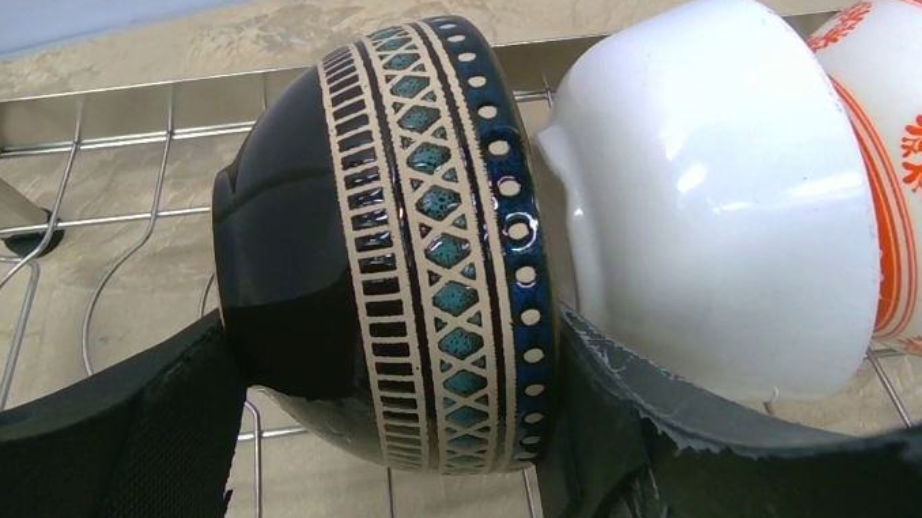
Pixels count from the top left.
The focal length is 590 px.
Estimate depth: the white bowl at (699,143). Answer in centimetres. About 12.0 cm.
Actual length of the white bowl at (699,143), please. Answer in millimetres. Around 95 mm, longest side.
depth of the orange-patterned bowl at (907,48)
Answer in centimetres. Approximately 13.5 cm.
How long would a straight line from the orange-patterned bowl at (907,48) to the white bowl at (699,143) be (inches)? Around 2.5 in, point to point.
